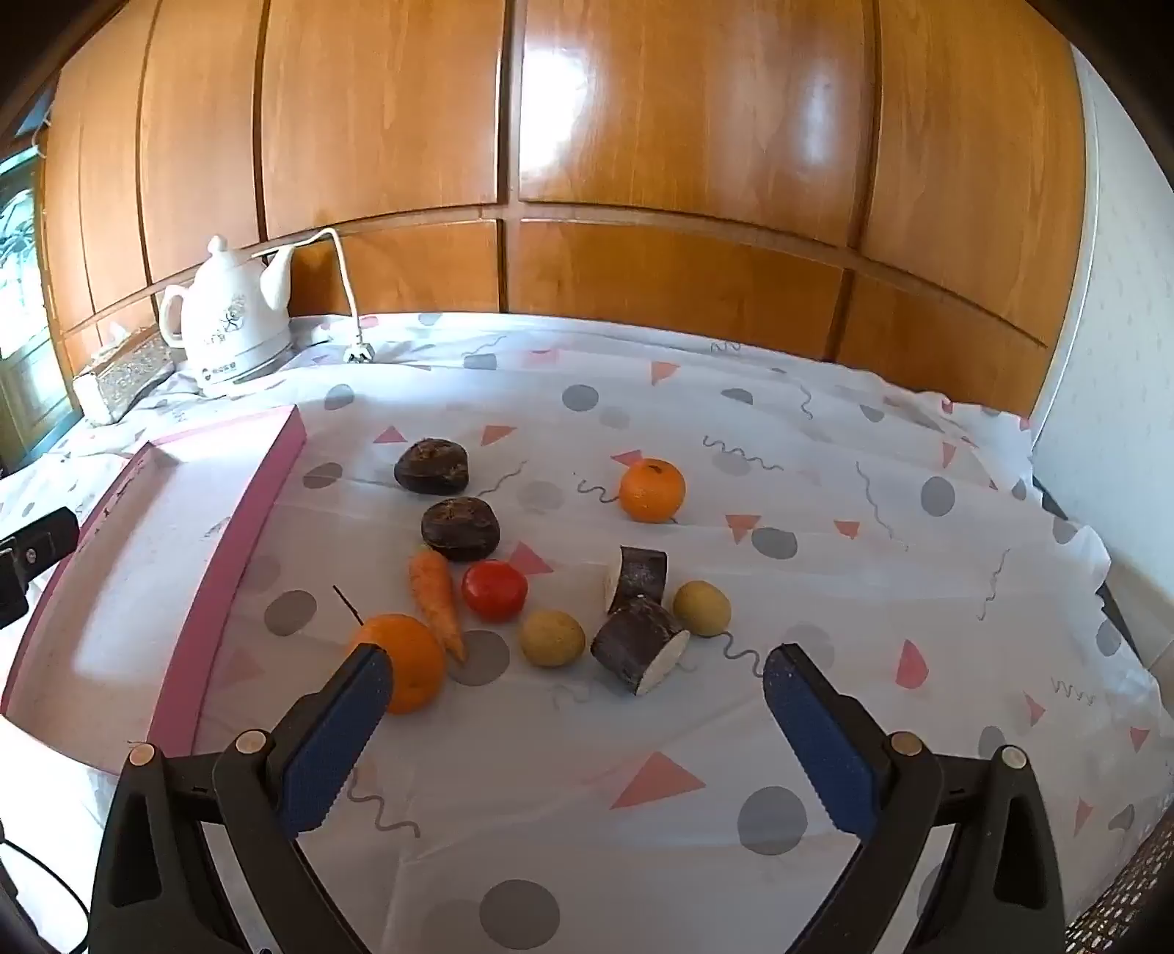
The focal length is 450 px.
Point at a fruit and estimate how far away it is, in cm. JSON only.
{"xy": [654, 485], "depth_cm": 25.1}
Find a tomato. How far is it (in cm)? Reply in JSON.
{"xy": [495, 591], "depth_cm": 19.6}
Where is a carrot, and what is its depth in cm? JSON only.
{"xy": [430, 581], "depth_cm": 20.0}
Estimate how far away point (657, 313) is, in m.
0.46
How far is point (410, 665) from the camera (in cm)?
15.3
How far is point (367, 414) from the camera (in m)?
0.34
